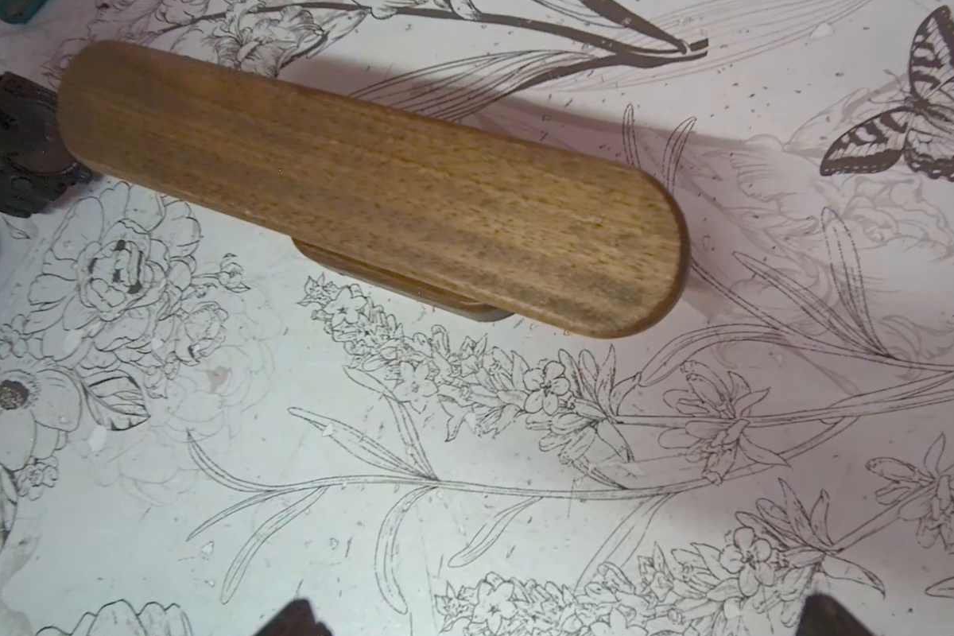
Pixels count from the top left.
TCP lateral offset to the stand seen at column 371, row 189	63 millimeters to the left
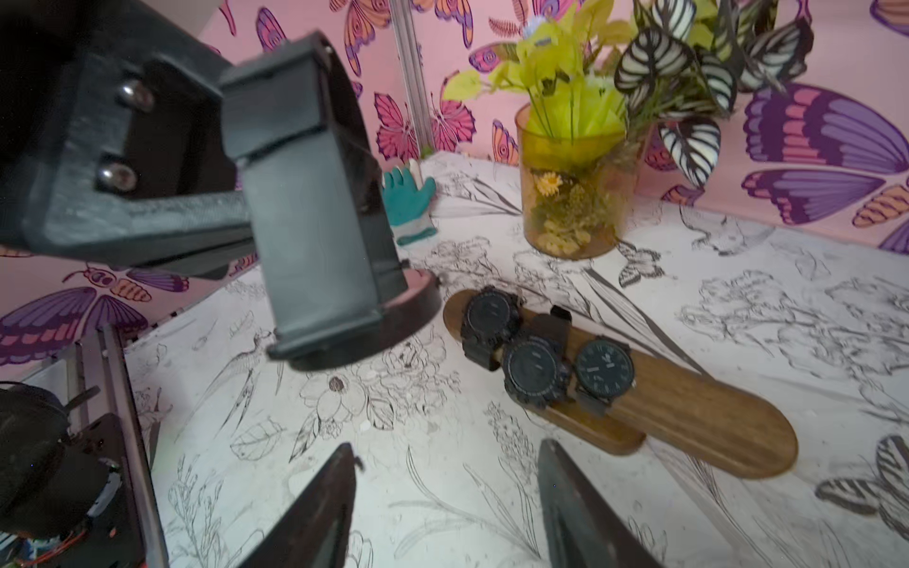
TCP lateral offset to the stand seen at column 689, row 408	162 millimeters to the right
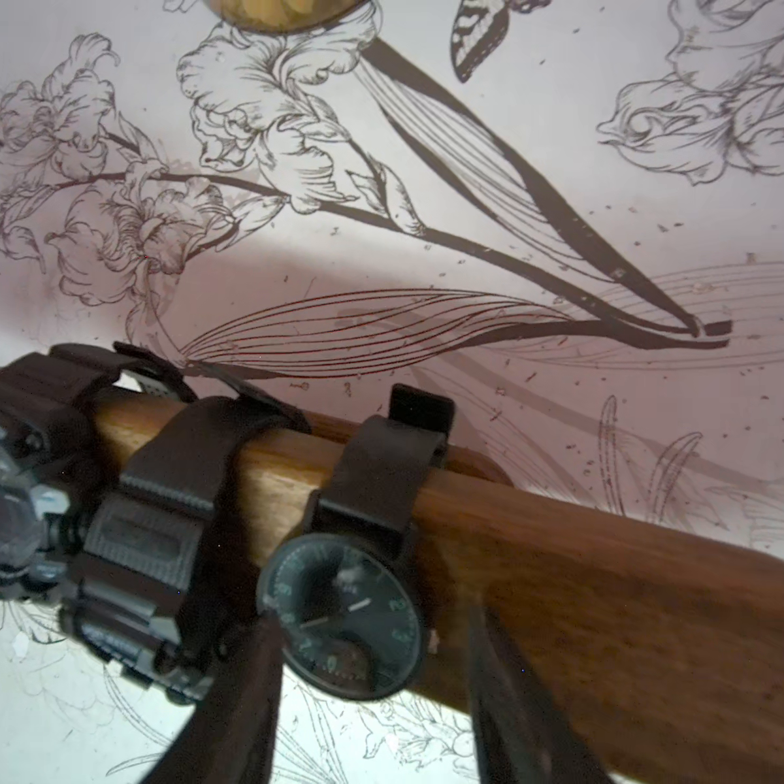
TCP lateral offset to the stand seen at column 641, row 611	53 millimeters to the right
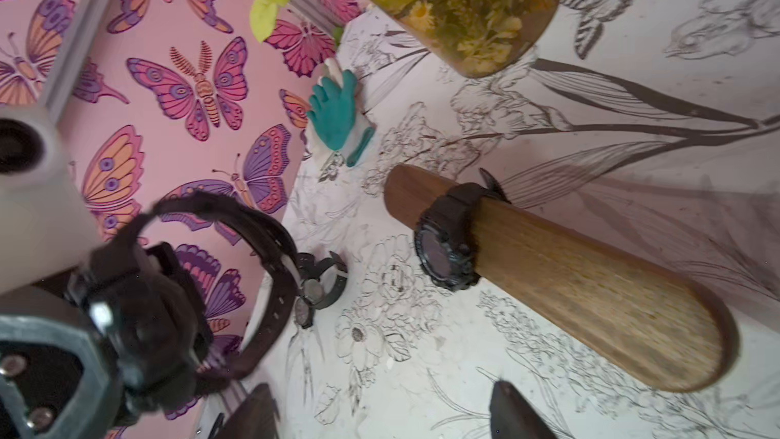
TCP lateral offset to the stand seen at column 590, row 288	110 millimeters to the right
